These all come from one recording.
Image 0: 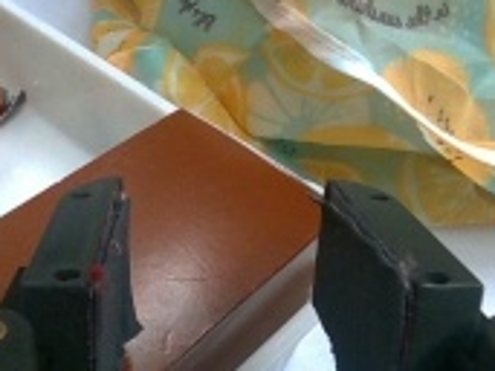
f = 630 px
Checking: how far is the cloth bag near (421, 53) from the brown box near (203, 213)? Around 8.1 cm.
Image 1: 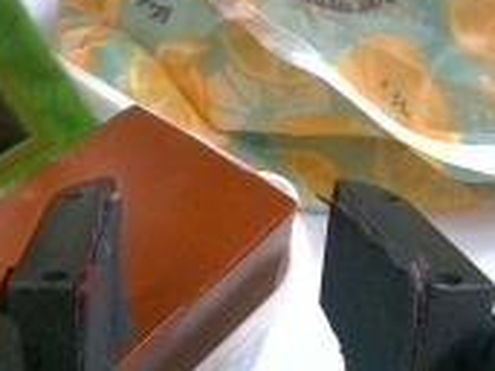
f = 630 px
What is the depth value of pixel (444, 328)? Depth: 7.6 cm.
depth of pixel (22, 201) It's roughly 11.0 cm from the lens.
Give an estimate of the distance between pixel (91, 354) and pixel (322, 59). Estimated: 11.1 cm.
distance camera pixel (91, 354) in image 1 Looks like 7.4 cm.
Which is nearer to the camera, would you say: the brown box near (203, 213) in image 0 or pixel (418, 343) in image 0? Closer: pixel (418, 343) in image 0
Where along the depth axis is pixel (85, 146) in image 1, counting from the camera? It's 13.8 cm away.
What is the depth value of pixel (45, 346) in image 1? About 6.9 cm from the camera.
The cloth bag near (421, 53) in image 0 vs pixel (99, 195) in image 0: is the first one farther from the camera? yes
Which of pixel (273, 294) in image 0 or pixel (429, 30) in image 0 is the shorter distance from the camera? That would be pixel (273, 294) in image 0.
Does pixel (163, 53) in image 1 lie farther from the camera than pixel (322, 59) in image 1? yes
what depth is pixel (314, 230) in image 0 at Around 13.4 cm.
